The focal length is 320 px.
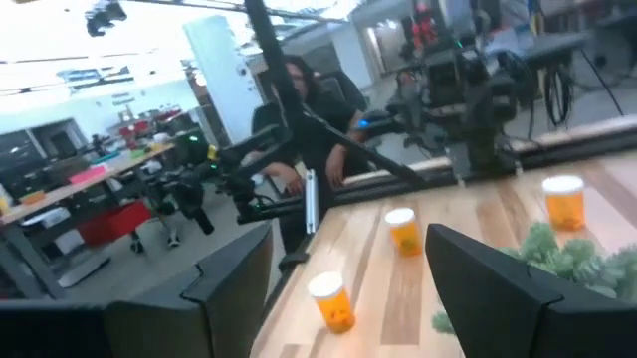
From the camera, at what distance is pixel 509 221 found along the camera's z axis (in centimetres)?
50.5

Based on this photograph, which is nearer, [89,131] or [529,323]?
[529,323]

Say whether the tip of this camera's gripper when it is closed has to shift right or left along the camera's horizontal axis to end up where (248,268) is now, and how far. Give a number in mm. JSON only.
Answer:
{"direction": "left", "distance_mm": 28}

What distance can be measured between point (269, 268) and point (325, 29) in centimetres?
507.9

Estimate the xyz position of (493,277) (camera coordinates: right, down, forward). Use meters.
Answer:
(0.039, 0.021, 0.071)

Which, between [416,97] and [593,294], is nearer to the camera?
[593,294]

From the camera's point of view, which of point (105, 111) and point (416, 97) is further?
point (105, 111)

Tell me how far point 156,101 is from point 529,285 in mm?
5648

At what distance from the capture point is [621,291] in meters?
0.203

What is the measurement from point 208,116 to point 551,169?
4.825 m

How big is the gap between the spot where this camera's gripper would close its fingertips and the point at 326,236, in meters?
0.578

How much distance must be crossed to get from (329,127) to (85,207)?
3584 mm

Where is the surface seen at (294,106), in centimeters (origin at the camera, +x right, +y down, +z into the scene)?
(-5.6, -16.8, 72.8)

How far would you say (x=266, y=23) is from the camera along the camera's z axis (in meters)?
0.677

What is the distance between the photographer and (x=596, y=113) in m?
2.842

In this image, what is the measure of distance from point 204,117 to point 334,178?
177.00 inches

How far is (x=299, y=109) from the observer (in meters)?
0.730

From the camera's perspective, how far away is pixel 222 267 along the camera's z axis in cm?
7.3

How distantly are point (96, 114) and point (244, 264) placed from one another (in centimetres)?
560.2

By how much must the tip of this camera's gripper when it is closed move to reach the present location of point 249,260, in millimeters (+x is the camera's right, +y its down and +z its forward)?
(-28, 1, -29)

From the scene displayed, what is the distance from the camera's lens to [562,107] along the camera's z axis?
131.1cm

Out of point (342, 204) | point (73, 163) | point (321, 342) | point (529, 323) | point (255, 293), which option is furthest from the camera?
point (73, 163)

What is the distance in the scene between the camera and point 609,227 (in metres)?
0.419

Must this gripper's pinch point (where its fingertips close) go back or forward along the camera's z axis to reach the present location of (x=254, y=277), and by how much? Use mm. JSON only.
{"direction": "back", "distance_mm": 25}

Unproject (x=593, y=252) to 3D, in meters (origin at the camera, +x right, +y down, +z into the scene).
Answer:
(0.188, 0.049, 0.219)

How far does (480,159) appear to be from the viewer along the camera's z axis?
2.155 feet

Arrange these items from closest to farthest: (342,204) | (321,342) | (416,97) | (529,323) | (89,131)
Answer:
(529,323) < (321,342) < (416,97) < (342,204) < (89,131)
